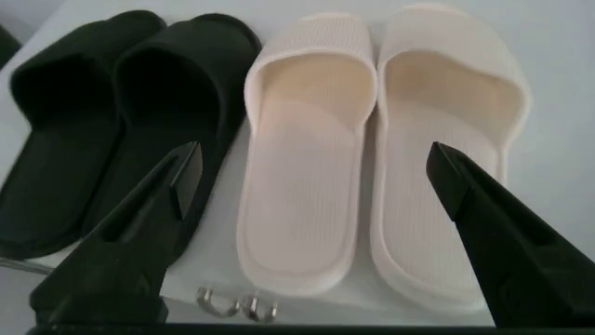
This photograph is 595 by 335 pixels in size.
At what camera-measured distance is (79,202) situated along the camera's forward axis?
0.316 metres

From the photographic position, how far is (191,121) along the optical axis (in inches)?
13.65

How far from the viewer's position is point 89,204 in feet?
1.043

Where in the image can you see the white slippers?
(409, 167)

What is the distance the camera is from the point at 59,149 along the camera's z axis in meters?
0.353

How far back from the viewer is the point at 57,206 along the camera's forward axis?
1.048ft

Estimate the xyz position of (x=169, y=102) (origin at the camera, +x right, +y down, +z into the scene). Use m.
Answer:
(-0.151, -0.076, 0.360)

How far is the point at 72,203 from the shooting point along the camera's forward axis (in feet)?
1.043

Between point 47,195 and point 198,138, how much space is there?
17.5 centimetres

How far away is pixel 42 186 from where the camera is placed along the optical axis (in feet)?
1.096

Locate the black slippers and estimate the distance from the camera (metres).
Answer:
(111, 121), 0.358 metres

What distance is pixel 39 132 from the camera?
0.368 m

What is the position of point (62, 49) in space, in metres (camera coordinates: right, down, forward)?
(-0.270, -0.135, 0.347)
